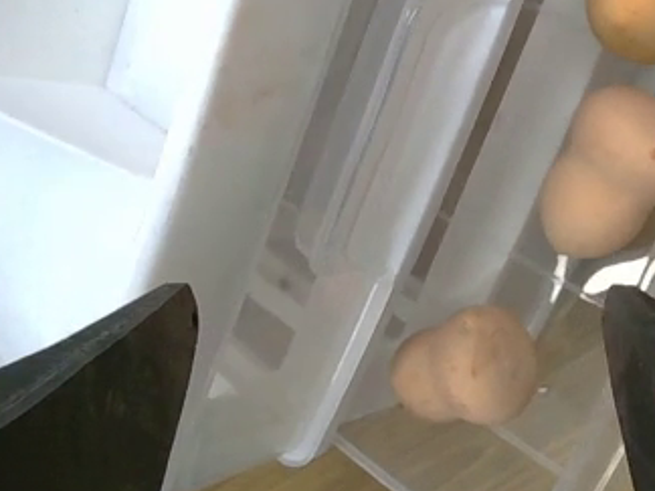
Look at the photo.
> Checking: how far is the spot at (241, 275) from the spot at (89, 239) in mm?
47 mm
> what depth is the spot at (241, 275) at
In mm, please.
182 mm
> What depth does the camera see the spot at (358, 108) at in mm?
193 mm
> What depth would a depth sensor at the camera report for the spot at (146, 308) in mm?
136 mm
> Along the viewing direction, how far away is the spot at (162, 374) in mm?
141 mm
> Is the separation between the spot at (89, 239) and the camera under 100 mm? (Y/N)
N
